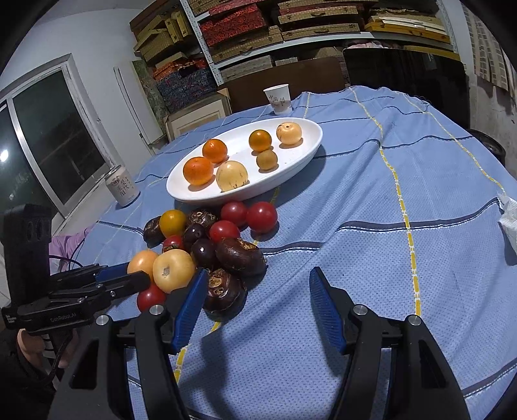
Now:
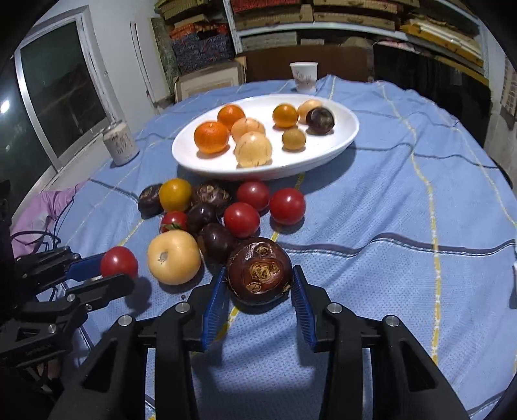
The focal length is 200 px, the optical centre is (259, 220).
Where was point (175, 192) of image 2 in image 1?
[172, 220]
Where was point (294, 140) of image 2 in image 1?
[266, 161]
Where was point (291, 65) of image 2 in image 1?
[265, 91]
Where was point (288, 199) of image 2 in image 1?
[260, 210]
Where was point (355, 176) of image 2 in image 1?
[323, 181]
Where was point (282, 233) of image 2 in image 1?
[261, 240]
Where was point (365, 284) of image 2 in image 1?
[333, 269]
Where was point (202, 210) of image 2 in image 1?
[193, 230]
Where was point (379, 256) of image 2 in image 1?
[342, 242]
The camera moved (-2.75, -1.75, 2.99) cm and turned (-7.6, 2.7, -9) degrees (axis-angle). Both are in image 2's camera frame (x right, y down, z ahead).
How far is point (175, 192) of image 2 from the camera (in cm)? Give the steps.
In image 1: (172, 220)
Lens distortion: too large to triangulate
Depth by eye ≈ 18.1 cm
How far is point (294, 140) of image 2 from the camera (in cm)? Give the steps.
In image 1: (266, 161)
Lens distortion: too large to triangulate
Depth by eye ≈ 21.3 cm
